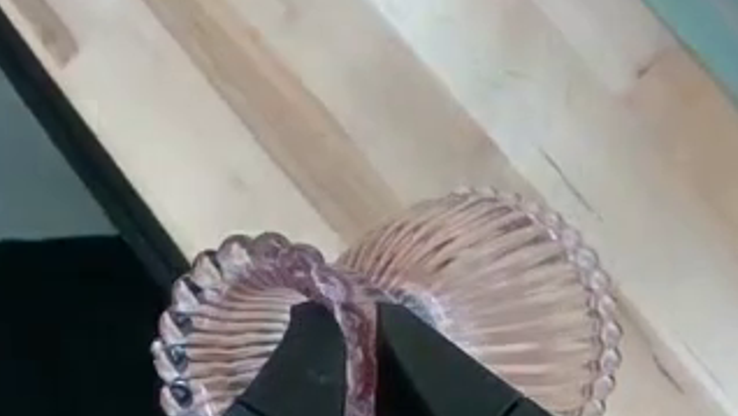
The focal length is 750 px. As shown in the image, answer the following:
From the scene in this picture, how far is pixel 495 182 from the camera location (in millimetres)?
309

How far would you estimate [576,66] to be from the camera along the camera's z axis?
11.76 inches

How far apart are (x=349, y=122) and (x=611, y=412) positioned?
15.6cm

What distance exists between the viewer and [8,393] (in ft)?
1.856

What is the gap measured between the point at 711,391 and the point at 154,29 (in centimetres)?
27.9

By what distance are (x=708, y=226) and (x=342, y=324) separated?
0.230 meters

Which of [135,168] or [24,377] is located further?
[24,377]

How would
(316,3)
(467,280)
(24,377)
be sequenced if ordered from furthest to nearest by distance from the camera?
(24,377)
(316,3)
(467,280)

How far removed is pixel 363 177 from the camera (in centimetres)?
32.4

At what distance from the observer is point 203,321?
121 mm

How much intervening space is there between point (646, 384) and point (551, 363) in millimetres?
193

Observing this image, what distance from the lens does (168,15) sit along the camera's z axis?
0.346 meters

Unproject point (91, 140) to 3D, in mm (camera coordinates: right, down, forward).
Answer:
(-137, -33, 363)

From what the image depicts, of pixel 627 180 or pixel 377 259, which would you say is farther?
pixel 627 180

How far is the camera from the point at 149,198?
353 mm

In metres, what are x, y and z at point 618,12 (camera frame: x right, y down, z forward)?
(0.092, -0.073, 0.293)

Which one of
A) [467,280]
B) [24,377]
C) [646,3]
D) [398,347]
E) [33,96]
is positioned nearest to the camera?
[398,347]

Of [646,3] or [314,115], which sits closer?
[646,3]

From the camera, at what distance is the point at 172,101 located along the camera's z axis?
0.348 m

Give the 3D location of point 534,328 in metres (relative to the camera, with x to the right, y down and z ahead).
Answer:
(0.027, 0.020, 0.127)

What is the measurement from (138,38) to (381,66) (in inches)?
4.74

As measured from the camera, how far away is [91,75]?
14.15 inches

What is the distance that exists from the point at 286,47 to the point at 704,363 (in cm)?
20.8
